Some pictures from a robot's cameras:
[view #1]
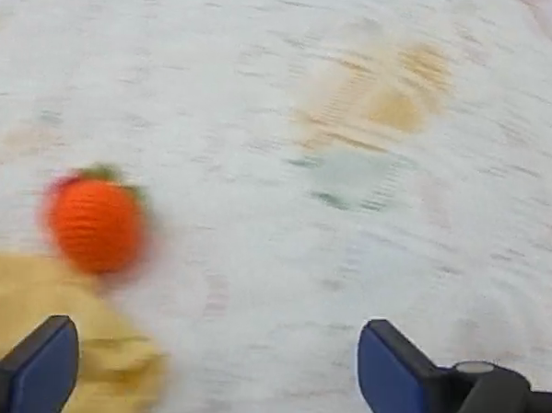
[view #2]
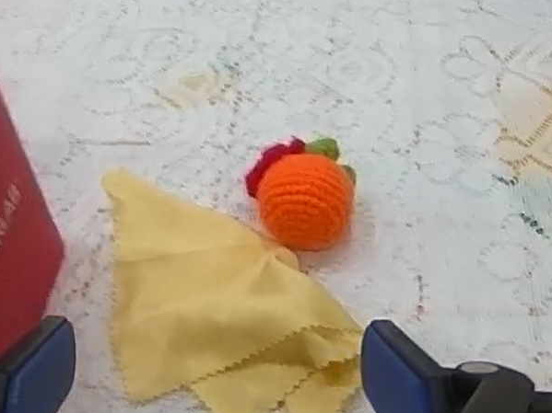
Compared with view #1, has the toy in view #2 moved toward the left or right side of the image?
Right

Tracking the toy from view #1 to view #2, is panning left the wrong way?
Yes

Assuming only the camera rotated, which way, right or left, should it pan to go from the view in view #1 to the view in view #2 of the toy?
Left

